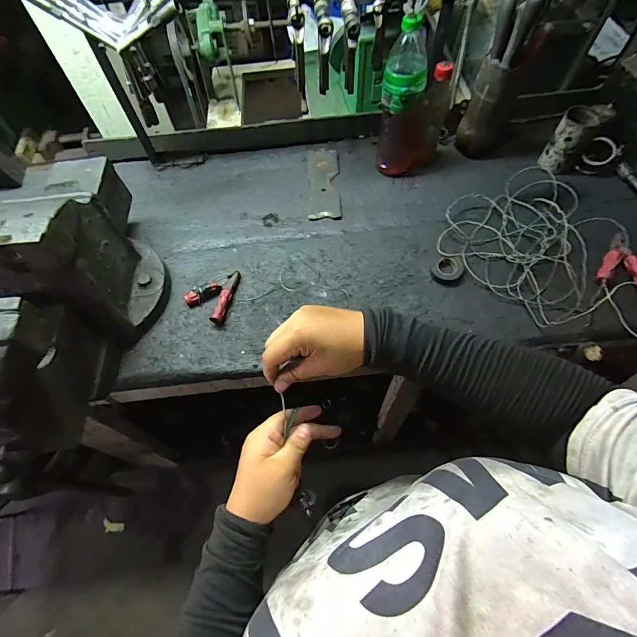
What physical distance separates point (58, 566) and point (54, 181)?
49.89 inches

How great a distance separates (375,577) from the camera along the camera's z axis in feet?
0.689

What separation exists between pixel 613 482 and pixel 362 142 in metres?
0.864

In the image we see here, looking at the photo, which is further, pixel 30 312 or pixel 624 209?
pixel 624 209

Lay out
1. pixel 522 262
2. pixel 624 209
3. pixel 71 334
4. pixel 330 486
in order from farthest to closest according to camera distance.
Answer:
pixel 330 486
pixel 624 209
pixel 522 262
pixel 71 334

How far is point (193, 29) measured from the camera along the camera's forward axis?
38.41 inches

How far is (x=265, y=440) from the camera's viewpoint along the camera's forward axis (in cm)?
33.6

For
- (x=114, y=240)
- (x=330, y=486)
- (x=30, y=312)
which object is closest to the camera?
(x=30, y=312)

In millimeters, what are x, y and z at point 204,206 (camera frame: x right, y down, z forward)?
(-263, -251, 824)

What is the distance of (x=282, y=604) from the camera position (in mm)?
215

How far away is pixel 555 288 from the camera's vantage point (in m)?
0.648

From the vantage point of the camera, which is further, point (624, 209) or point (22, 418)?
point (624, 209)

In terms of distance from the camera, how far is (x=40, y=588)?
3.698ft

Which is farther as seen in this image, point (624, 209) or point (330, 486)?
point (330, 486)

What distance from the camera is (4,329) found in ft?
1.160

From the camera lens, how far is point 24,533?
119.9 cm

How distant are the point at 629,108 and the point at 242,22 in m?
0.954

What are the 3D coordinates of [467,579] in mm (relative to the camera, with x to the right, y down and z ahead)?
(81, 143, 184)

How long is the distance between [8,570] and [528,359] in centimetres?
170.1

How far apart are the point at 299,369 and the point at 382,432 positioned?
899 mm

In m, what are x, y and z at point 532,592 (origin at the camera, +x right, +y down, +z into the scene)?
(0.106, 0.136, 0.168)

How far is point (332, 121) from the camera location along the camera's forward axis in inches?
34.96

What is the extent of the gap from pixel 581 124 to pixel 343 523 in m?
0.857
